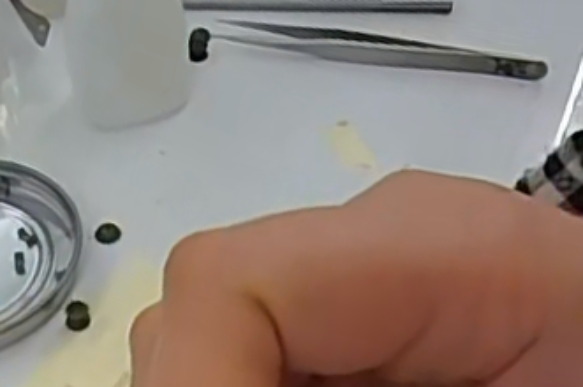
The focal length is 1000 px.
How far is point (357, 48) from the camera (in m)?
0.388
